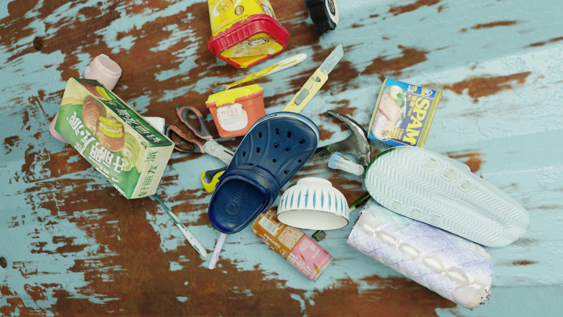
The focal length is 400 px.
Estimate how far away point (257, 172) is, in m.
0.608
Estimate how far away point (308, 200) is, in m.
0.627
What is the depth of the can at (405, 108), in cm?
61.3
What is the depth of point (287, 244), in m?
0.681
